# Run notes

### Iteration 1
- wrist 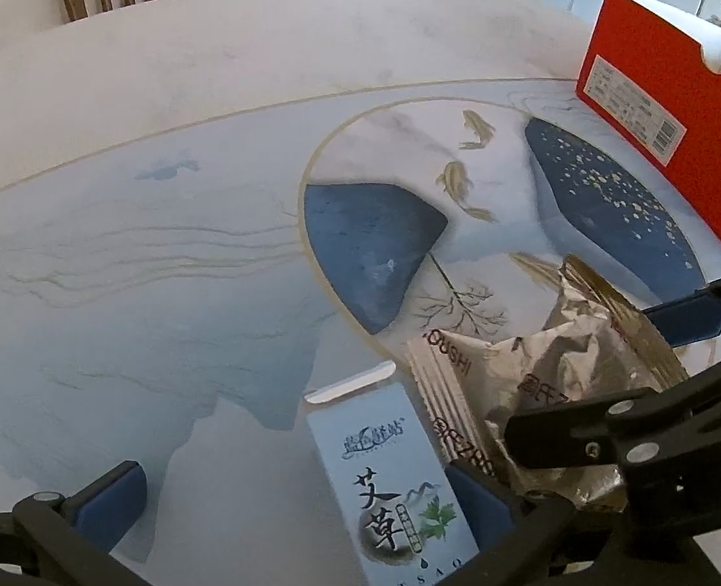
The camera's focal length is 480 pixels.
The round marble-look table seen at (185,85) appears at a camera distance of 30.6 cm.
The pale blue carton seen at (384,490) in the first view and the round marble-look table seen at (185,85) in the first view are 30.3 cm apart.
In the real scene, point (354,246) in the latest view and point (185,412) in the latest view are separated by 10.6 cm, point to point.

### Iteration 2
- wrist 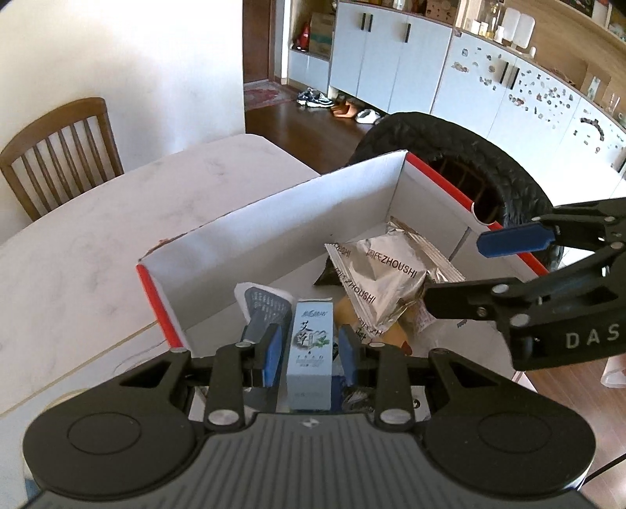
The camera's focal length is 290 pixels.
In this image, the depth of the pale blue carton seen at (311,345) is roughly 20.4 cm.
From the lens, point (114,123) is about 80.5 cm away.
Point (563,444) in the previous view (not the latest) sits 11.9 cm from the camera.
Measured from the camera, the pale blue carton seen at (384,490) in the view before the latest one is 12.2 cm away.
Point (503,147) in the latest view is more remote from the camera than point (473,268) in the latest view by 107.7 cm.
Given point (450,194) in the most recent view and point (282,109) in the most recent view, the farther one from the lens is point (282,109) in the most recent view.
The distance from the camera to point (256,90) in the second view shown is 250.1 cm.
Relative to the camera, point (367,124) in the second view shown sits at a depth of 217.8 cm.
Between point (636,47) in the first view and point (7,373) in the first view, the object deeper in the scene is point (636,47) in the first view.
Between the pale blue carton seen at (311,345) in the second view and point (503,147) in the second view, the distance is 177.1 cm.
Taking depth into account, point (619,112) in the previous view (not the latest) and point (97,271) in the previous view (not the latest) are 38.9 cm apart.
